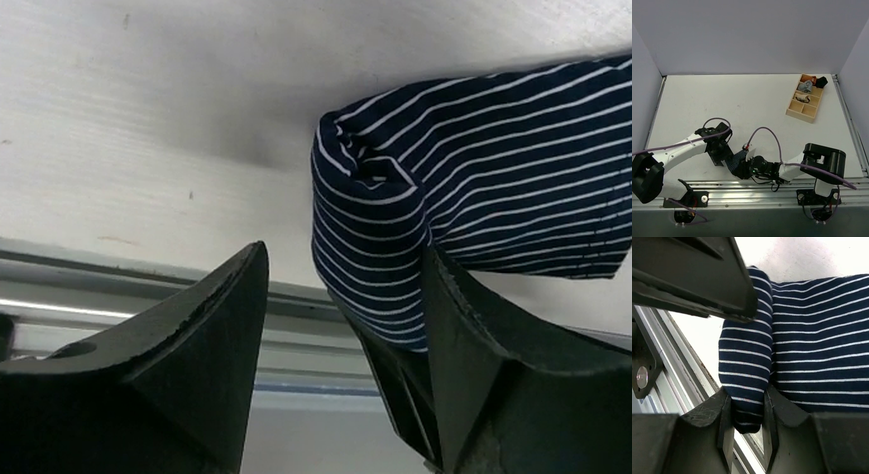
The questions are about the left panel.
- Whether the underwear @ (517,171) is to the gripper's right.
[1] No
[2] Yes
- 2
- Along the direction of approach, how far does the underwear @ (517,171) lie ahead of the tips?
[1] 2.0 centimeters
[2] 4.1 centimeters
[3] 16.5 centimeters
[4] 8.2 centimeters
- 2
